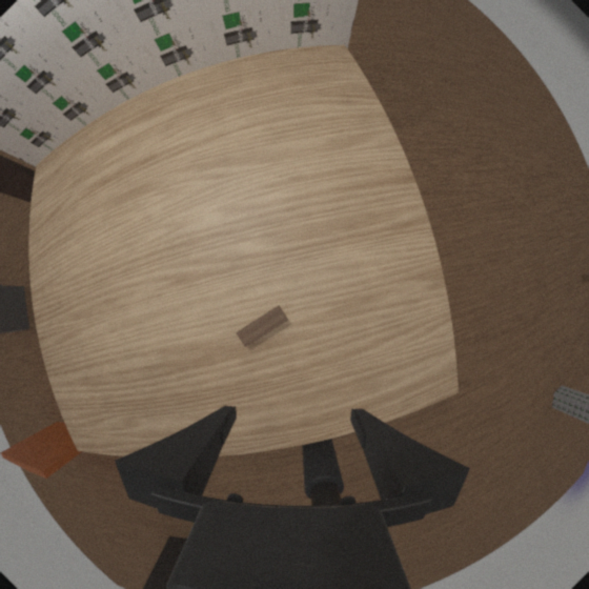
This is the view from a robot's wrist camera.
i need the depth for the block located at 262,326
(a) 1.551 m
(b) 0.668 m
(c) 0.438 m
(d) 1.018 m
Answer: (c) 0.438 m
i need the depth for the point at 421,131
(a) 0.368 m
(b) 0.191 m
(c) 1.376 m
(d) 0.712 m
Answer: (c) 1.376 m
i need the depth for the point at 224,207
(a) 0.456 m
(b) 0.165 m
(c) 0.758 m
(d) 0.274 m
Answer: (a) 0.456 m
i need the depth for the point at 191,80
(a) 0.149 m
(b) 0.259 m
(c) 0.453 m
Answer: (c) 0.453 m
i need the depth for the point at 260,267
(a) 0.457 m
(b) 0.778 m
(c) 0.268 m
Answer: (a) 0.457 m
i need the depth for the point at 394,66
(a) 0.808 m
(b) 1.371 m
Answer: (b) 1.371 m
